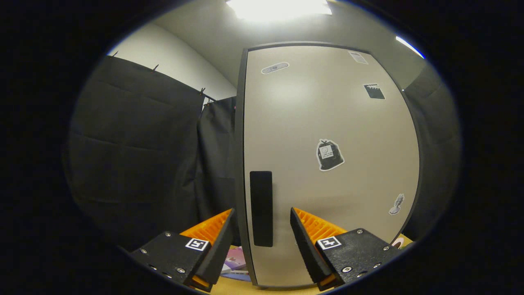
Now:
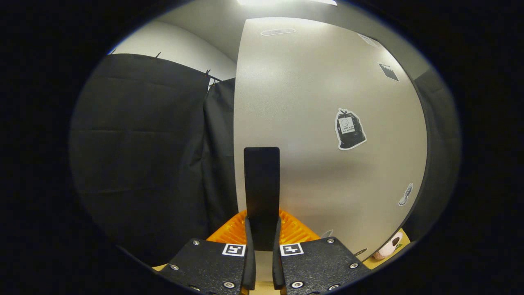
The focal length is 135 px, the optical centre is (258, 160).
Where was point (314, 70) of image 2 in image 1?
[299, 101]
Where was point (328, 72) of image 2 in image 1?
[313, 102]
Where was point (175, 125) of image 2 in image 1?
[170, 144]
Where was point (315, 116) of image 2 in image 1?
[299, 144]
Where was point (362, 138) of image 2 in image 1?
[341, 161]
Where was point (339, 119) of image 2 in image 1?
[319, 148]
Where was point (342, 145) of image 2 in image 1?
[322, 167]
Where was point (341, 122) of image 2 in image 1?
[321, 150]
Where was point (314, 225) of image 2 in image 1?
hidden
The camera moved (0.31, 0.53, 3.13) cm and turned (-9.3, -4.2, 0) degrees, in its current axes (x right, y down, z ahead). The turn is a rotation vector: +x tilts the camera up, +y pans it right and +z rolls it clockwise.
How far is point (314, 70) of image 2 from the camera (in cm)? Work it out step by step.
Match in image 1: (299, 101)
Lens distortion: too large to triangulate
Depth ~ 14.2 cm
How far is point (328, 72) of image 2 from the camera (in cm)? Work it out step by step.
Match in image 1: (313, 102)
Lens distortion: too large to triangulate
Depth ~ 13.7 cm
